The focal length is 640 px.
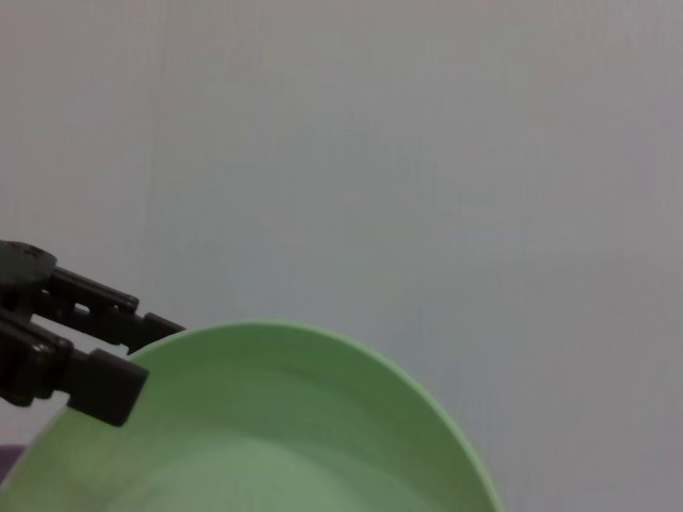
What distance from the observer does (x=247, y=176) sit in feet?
1.825

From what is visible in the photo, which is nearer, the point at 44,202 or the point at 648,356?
the point at 648,356

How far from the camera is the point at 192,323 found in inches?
21.91

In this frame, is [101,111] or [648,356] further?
[101,111]

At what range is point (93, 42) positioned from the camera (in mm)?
641

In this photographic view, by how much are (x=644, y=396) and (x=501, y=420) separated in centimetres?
9.3

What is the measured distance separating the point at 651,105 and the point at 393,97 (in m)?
0.184

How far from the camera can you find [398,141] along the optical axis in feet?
1.655

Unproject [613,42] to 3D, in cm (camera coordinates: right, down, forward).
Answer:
(18.1, -14.8, 44.8)

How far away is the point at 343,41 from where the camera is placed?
53.1 centimetres

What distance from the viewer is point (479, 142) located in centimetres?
47.9

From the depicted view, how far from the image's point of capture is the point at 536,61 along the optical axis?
1.536ft

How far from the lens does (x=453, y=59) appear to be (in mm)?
493

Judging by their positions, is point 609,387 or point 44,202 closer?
point 609,387

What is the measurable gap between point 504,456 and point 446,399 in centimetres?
5.4

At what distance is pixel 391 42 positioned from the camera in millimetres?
514

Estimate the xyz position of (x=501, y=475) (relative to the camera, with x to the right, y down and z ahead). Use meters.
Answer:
(0.105, 0.150, 0.449)

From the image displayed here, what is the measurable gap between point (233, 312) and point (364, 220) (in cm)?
13.7

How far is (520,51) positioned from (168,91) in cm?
31.8

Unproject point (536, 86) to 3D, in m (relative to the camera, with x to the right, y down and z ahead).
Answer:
(0.134, -0.123, 0.467)

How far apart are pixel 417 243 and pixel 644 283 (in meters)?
0.157
